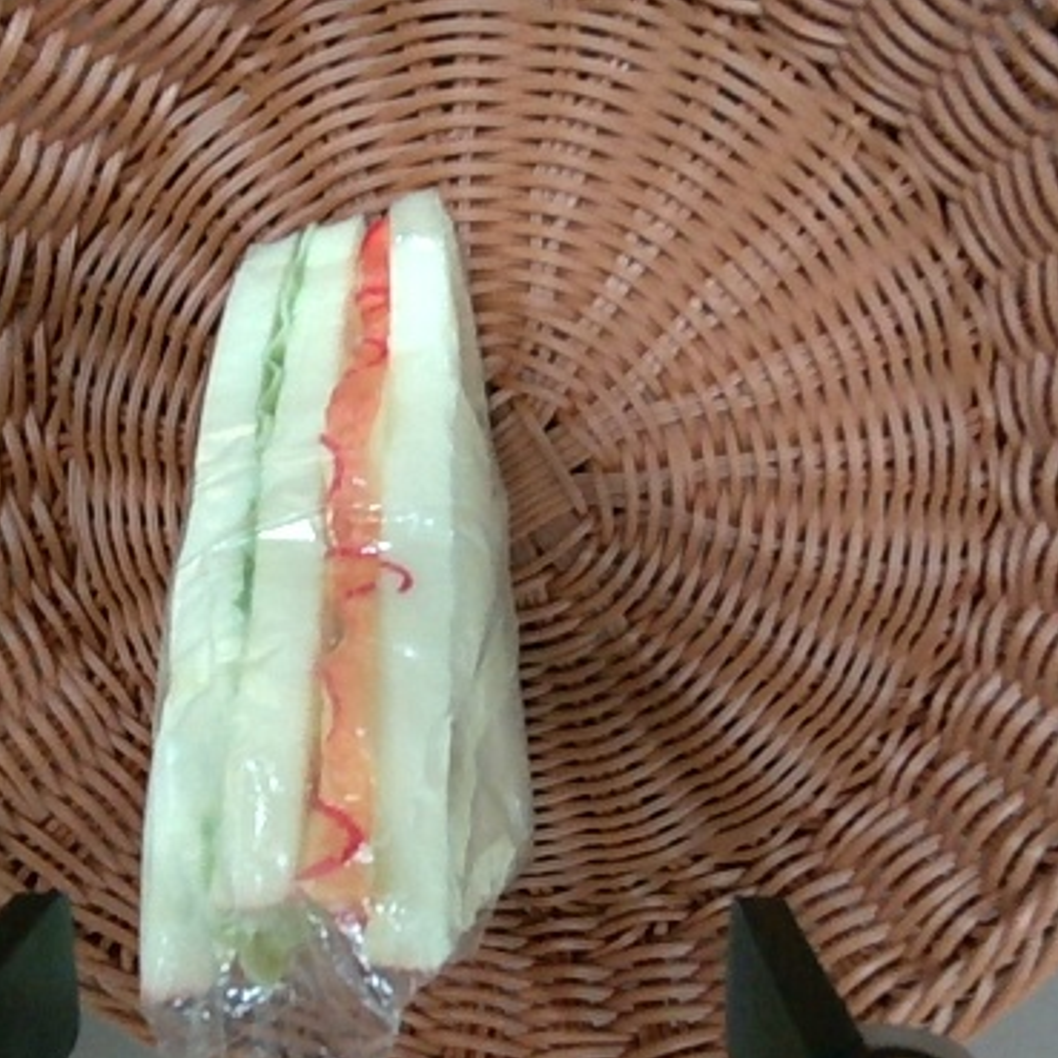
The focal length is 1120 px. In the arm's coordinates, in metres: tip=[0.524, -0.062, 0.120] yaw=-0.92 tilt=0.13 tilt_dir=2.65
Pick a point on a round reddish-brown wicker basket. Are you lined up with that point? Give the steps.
Round reddish-brown wicker basket: pixel (887, 428)
Where the gripper would land: (409, 913)
Offset right in the picture ≈ 0.088 m
Offset up in the picture ≈ 0.061 m
Picture right, in the arm's axes = (cos(yaw), sin(yaw)) = (cos(-0.92), sin(-0.92)) = (0.606, -0.796)
Picture up, in the arm's axes = (-sin(yaw), cos(yaw)) = (0.796, 0.606)
Move = offset right × picture right + offset up × picture up = 0.088 × (0.606, -0.796) + 0.061 × (0.796, 0.606) = (0.102, -0.033) m
Target = tip + move = (0.524, -0.062) + (0.102, -0.033) = (0.626, -0.095) m
Length of the move = √(0.102² + (-0.033)²) = 0.107 m
Lined up (within 0.02 m)? 0.107 ≥ 0.02, so no
